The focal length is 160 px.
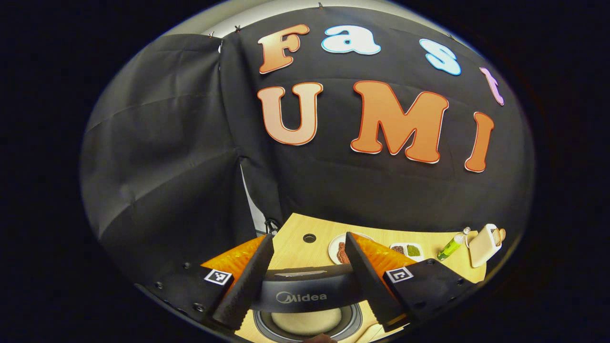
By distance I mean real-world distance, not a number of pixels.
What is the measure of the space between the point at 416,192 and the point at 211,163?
993mm

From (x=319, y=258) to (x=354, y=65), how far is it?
2.734 ft

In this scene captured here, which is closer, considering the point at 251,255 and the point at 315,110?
the point at 251,255

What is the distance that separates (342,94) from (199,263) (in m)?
1.220

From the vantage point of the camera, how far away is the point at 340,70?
44.9 cm

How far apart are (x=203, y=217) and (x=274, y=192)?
1.669ft

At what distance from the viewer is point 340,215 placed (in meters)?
0.747

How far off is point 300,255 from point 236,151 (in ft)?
2.440

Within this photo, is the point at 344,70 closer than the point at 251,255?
No

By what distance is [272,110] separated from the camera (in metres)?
0.660

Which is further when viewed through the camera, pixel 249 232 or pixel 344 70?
pixel 249 232

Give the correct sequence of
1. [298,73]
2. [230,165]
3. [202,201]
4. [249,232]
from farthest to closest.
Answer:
[249,232] > [230,165] > [202,201] > [298,73]

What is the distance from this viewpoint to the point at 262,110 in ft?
2.266

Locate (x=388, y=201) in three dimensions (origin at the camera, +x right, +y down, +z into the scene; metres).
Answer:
(0.374, 0.148, 0.598)

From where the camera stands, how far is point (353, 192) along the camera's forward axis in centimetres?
65.0

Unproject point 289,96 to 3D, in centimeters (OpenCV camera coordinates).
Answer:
(-6.5, -38.0, 59.2)

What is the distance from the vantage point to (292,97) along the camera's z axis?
0.587 m

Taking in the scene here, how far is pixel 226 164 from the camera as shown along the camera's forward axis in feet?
2.623

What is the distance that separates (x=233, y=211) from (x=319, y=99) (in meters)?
0.904

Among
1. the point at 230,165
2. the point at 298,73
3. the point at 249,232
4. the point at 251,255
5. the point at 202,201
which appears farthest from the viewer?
the point at 249,232

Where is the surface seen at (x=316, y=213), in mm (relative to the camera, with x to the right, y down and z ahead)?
(68, 255, 814)

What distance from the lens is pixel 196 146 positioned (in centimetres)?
59.5

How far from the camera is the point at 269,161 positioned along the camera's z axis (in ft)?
2.896
